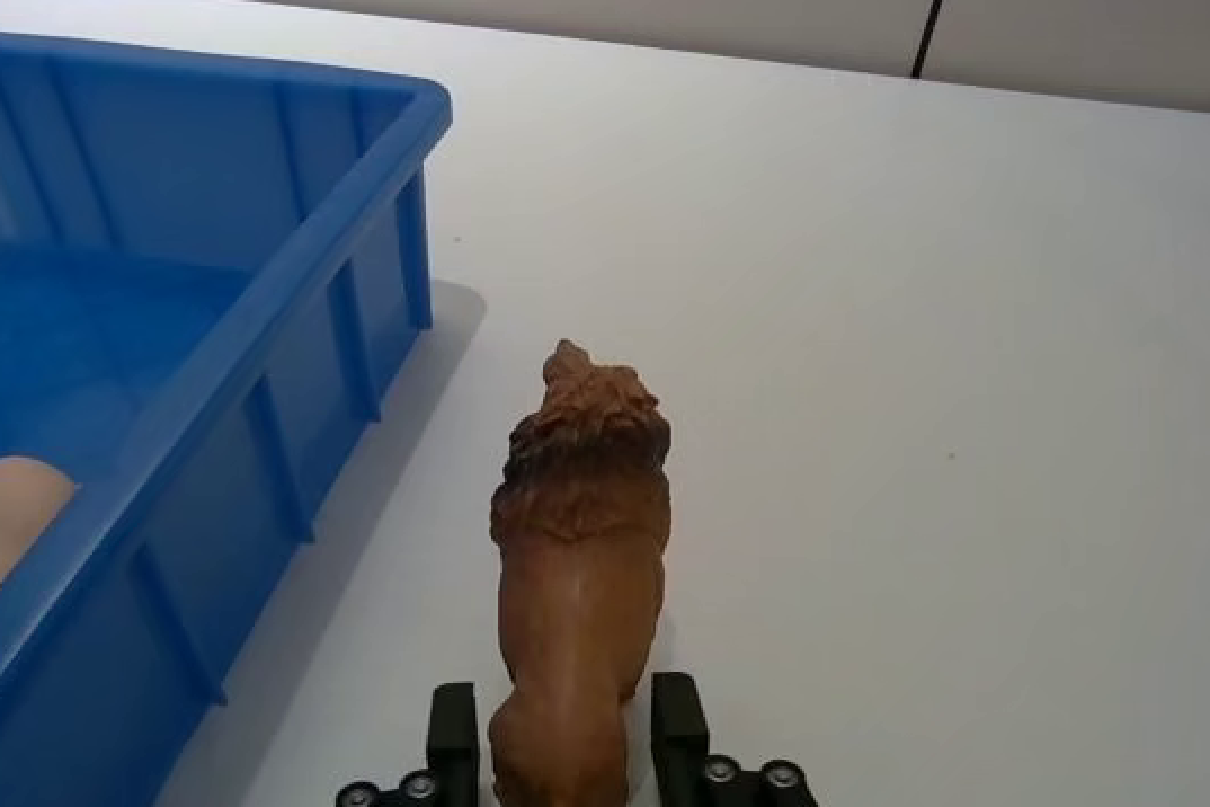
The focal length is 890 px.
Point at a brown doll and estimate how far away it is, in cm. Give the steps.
Location: (575, 571)
Edge pixels: (499, 616), (659, 616)
Apparent size = 659 − 499 = 160 px
Real size ≈ 3.0 cm
Depth = focal length × real size ÷ apparent size = 890 × 3.0 ÷ 160 = 16.7 cm
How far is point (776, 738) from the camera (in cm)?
18.9
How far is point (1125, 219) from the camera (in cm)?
34.5
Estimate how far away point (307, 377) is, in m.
0.21
